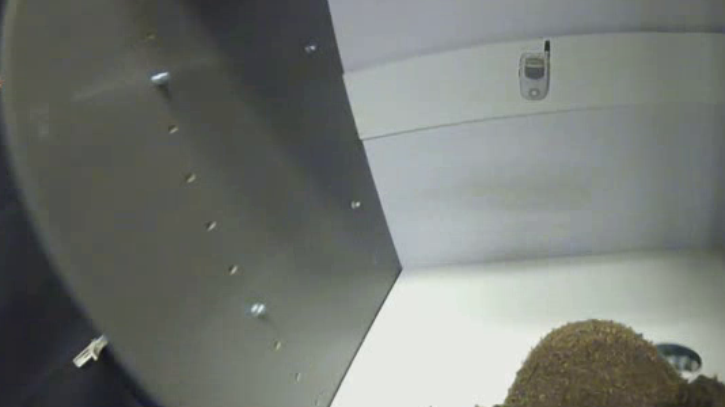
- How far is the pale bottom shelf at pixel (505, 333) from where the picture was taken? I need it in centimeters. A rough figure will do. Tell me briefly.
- Along the camera's viewing axis, the pale bottom shelf at pixel (505, 333) is 30cm out.
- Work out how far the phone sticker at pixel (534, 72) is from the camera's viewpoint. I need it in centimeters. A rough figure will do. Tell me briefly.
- The phone sticker at pixel (534, 72) sits 33cm from the camera.
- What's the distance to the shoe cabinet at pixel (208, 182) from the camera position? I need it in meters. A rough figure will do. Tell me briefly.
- Relative to the camera, the shoe cabinet at pixel (208, 182) sits at a depth of 0.24m.
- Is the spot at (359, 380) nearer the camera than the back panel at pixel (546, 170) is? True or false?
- true
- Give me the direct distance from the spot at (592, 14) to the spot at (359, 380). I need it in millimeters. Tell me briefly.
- The spot at (592, 14) and the spot at (359, 380) sit about 367mm from each other.
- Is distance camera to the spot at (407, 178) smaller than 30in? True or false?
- true
